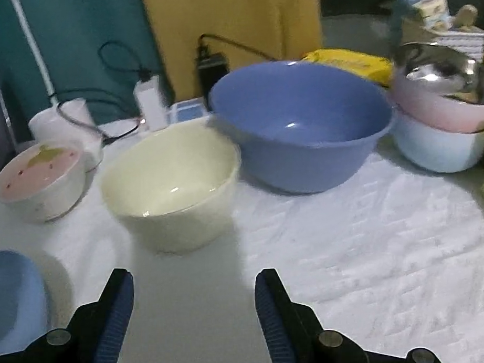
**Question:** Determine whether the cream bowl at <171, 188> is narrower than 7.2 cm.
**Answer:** no

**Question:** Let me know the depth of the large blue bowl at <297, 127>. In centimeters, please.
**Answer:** 33.7 cm

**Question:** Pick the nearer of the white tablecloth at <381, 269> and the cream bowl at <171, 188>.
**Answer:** the white tablecloth

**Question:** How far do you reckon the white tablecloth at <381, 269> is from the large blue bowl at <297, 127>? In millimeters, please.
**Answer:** 181 mm

